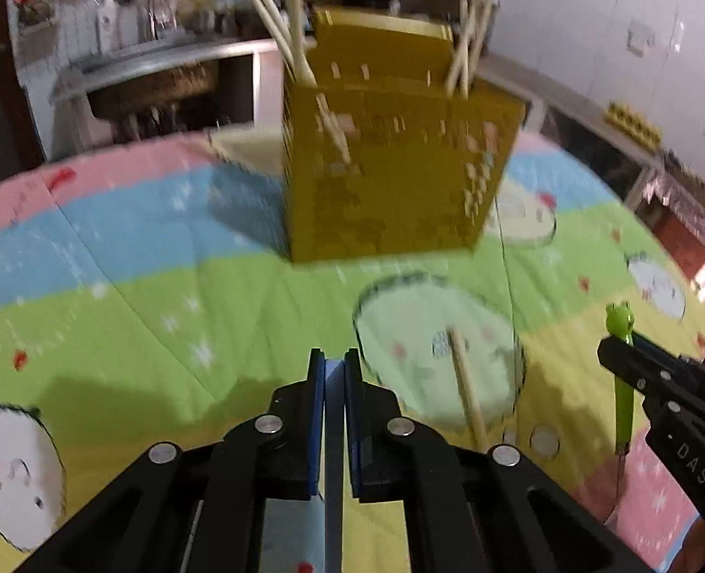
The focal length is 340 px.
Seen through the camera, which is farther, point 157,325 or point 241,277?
point 241,277

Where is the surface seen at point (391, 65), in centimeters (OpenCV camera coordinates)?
(3.1, -16.0, 21.0)

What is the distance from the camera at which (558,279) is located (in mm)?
255

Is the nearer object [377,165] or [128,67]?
[377,165]

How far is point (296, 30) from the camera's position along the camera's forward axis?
0.373 feet

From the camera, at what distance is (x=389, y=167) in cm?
19.3

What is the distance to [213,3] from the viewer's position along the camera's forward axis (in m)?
0.94

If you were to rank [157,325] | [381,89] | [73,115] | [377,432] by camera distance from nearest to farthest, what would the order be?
[377,432]
[381,89]
[157,325]
[73,115]

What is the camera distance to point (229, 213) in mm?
253

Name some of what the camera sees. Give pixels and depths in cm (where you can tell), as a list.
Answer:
- yellow perforated utensil holder (389,173): 19.7 cm
- frog utensil (624,410)

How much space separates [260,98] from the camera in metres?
0.95

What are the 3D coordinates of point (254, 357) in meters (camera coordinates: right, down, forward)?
(-0.055, 0.040, 0.183)

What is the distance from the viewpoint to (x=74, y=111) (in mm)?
569

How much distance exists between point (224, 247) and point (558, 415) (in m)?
0.26

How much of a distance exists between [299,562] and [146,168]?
0.34 metres

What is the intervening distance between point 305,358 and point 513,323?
147 mm

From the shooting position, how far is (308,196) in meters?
0.20

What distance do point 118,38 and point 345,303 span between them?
4.630 ft
